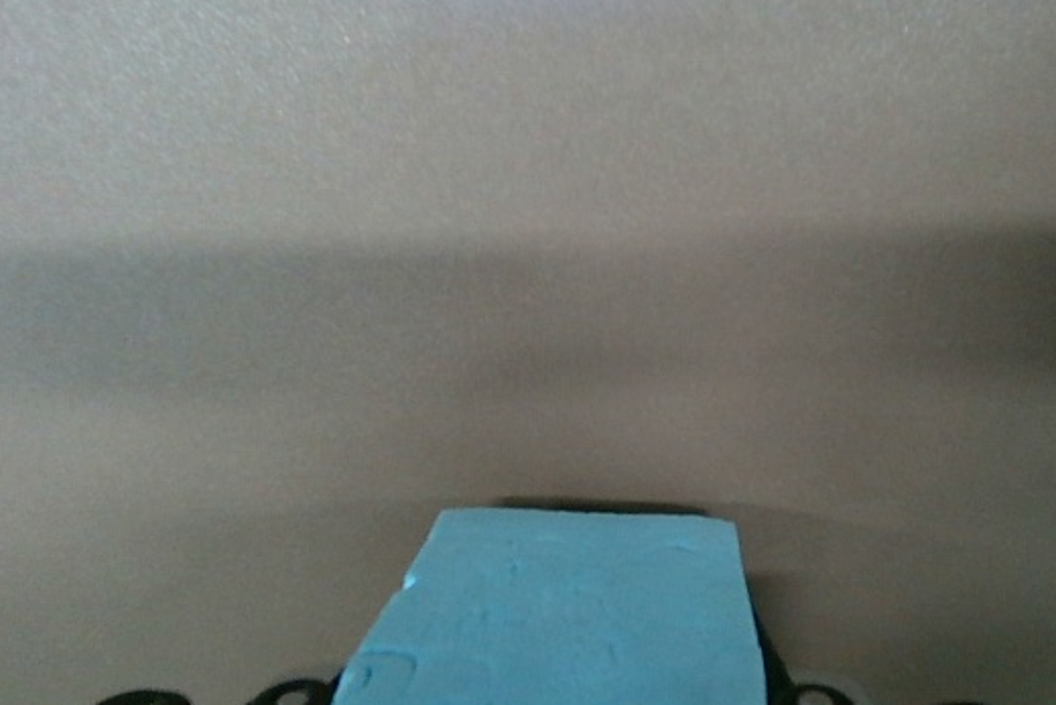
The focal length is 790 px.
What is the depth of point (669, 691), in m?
0.105
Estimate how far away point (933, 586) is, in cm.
16.5
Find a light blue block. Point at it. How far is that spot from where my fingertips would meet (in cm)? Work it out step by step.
Where the fingertips would meet: at (582, 649), depth ≈ 16.4 cm
Light blue block: at (559, 677), depth ≈ 10.7 cm
Ahead = object depth − fingertip depth = 10.7 − 16.4 = -5.7 cm
Right of the fingertips ≈ 0.0 cm
Down from the fingertips ≈ -1.8 cm
Total distance = √(ahead² + right² + down²) = √((-5.7)² + 0.0² + (-1.8)²) = 6.0 cm
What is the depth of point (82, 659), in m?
0.175
